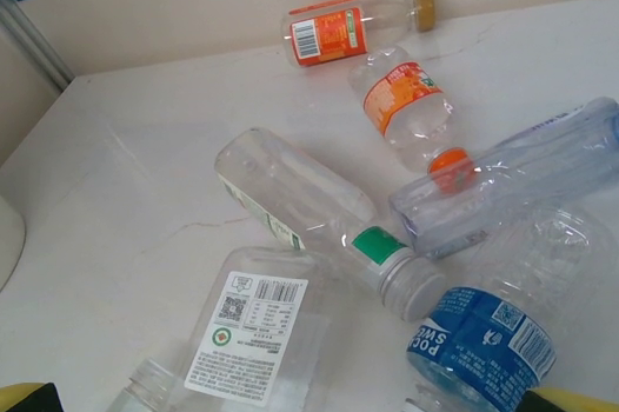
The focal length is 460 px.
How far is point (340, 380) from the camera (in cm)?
30.3
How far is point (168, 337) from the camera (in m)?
0.377
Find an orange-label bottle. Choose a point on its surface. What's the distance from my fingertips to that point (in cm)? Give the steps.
Where the fingertips would meet: pixel (286, 408), depth ~ 9.4 cm
Orange-label bottle: pixel (406, 84), depth ~ 37.3 cm
Forward = object depth - fingertip depth = 37.3 - 9.4 = 27.9 cm
Right of the fingertips ~ 10.1 cm
Down from the fingertips ~ -16.3 cm
Total distance = sqrt(forward**2 + right**2 + down**2) = sqrt(27.9**2 + 10.1**2 + (-16.3)**2) = 33.9 cm
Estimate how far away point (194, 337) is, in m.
0.303
